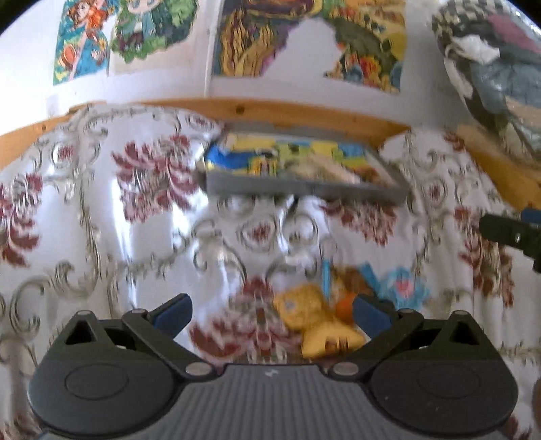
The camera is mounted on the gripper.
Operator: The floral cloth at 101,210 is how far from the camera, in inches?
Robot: Roughly 10.5 in from the viewpoint.
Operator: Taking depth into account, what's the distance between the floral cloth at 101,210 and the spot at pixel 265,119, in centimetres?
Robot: approx 43.3 cm
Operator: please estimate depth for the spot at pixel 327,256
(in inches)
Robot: 13.1 in.
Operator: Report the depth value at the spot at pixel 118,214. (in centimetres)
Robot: Estimated at 28.1 cm.
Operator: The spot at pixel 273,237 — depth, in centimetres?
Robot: Estimated at 32.6 cm.
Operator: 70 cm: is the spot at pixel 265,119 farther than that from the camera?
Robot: no
